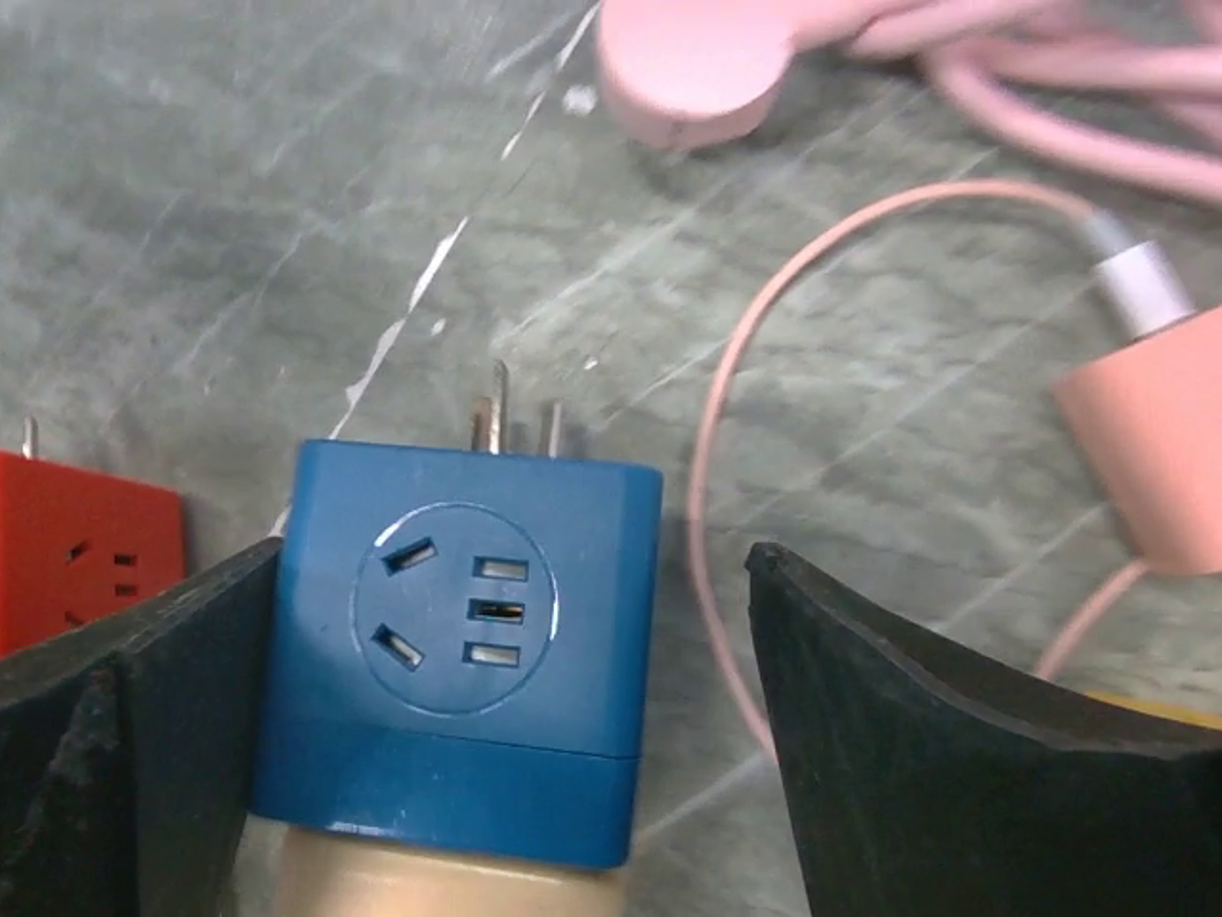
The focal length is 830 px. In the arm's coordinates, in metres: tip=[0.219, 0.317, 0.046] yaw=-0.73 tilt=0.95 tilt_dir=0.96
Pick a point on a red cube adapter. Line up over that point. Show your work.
Red cube adapter: pixel (1203, 411)
Going straight down, the gripper lands at: (521, 558)
Gap right in the picture ≈ 0.119 m
Gap up in the picture ≈ 0.025 m
Picture right, in the arm's axes = (cos(yaw), sin(yaw)) = (cos(-0.73), sin(-0.73)) = (0.745, -0.667)
Picture up, in the arm's axes = (-sin(yaw), cos(yaw)) = (0.667, 0.745)
Move = gap right × picture right + gap up × picture up = 0.119 × (0.745, -0.667) + 0.025 × (0.667, 0.745) = (0.105, -0.061) m
New position = tip + move = (0.219, 0.317) + (0.105, -0.061) = (0.324, 0.256) m
Length of the move = √(0.105² + (-0.061)²) = 0.121 m
Already lined up (within 0.02 m)? 0.121 ≥ 0.02, so no
